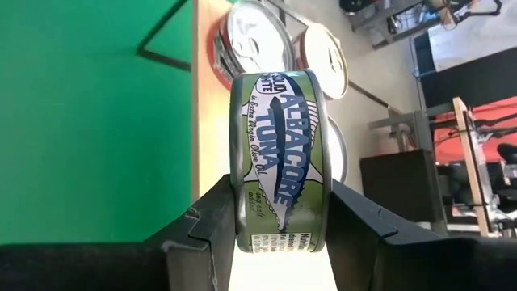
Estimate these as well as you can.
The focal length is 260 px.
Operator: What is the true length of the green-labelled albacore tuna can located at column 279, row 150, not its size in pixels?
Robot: ~6.8cm
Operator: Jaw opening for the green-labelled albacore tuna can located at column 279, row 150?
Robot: ~3.3cm
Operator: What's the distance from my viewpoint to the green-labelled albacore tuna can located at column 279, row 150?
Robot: ~8.8cm
